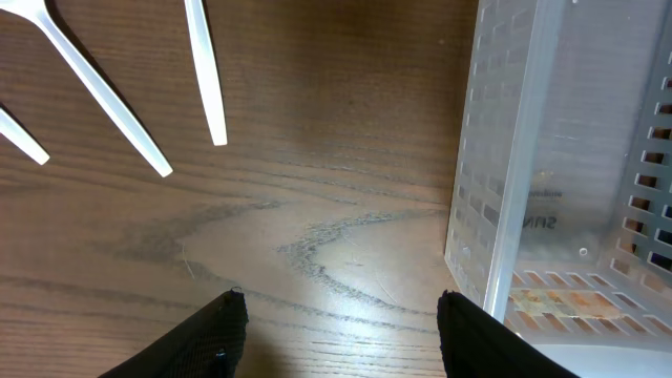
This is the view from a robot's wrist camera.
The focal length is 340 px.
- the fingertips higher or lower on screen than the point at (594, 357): Higher.
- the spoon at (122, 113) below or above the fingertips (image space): Above.
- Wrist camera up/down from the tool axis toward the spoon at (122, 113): Up.
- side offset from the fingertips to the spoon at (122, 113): Left by 125mm.
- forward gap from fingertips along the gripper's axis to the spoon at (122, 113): 124mm.
